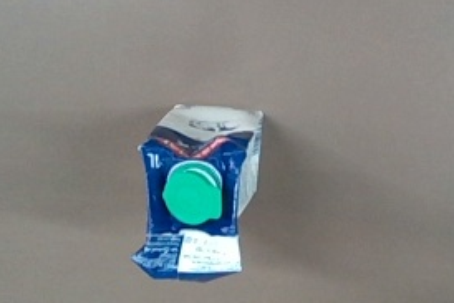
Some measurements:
Question: Determine the physical width of the green cap seen at 194,194. In centimeters, please.
Answer: 3 centimetres

Question: Could you estimate how far the green cap seen at 194,194 is from the camera in centimeters?
Answer: 33 centimetres

